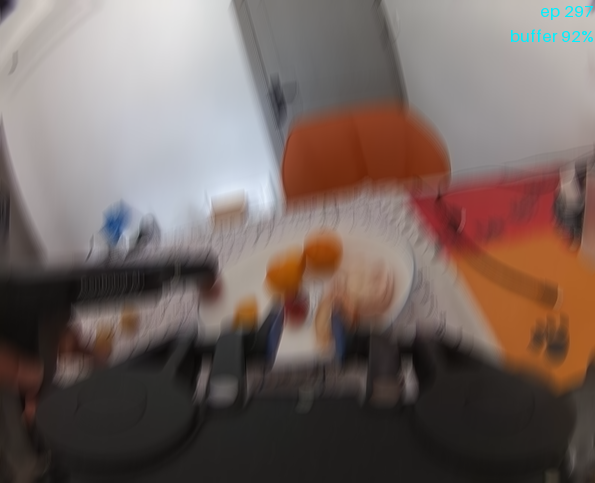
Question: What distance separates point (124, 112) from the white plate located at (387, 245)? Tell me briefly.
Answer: About 204.6 centimetres.

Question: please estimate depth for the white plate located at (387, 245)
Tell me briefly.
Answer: Maybe 27.5 centimetres.

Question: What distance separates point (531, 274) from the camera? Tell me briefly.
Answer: Roughly 22.4 centimetres from the viewpoint.

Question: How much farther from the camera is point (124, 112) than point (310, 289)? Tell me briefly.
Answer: About 119.0 centimetres.

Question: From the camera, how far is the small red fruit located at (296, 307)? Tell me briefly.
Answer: Depth: 24.5 centimetres.

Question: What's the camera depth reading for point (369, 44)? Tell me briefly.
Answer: 132.8 centimetres, roughly.

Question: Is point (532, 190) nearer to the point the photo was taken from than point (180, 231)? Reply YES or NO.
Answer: YES

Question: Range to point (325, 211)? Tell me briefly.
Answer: About 48.5 centimetres from the camera.

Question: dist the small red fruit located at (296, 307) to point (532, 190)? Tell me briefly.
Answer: Around 47.5 centimetres, point to point.

